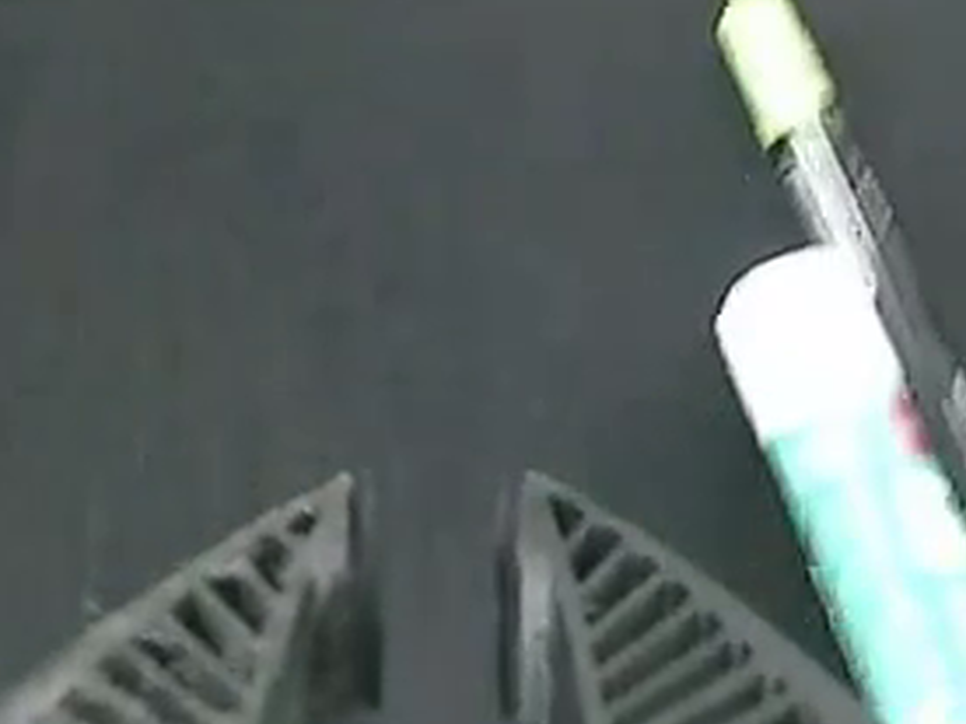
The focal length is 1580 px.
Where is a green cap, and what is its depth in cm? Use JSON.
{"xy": [771, 50], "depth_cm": 25.5}
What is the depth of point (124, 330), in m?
0.232
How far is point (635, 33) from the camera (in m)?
0.262
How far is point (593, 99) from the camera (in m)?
0.257
